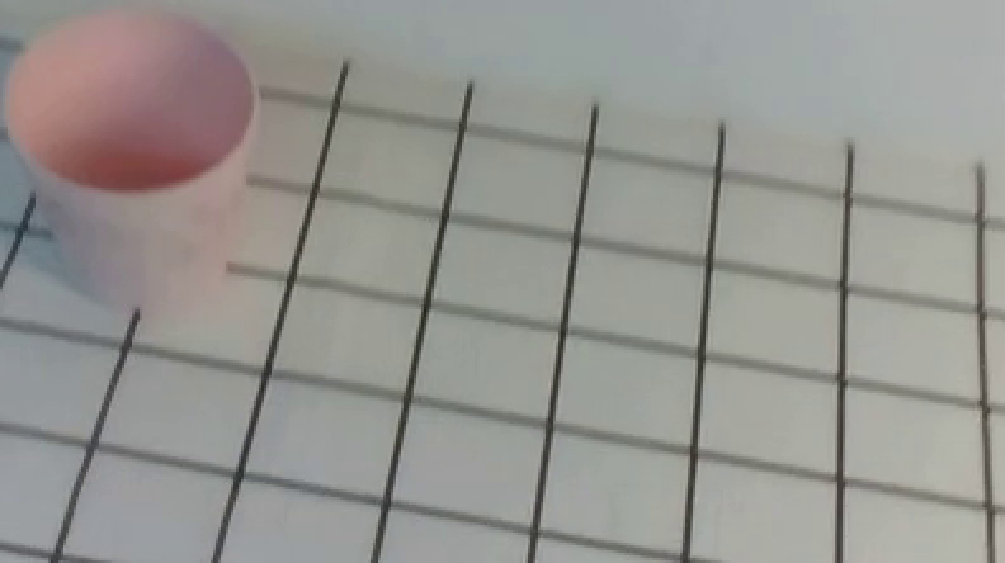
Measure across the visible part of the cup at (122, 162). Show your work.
Physical span ≈ 9.5 cm
Edge pixels: (103, 300), (144, 14)
Span in pixels = sqrt((144 - 103)^2 + (300 - 14)^2) = 289 px
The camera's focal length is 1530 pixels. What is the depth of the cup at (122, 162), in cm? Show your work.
Distance from the camera = focal length * physical span / span in pixels = 1530 * 9.5 / 289 = 50.3 cm
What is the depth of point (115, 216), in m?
0.456
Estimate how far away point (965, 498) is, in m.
0.500
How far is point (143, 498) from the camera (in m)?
0.480
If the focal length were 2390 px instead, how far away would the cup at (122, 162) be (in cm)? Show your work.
Distance from the camera = focal length * physical span / span in pixels = 2390 * 9.5 / 289 = 78.6 cm
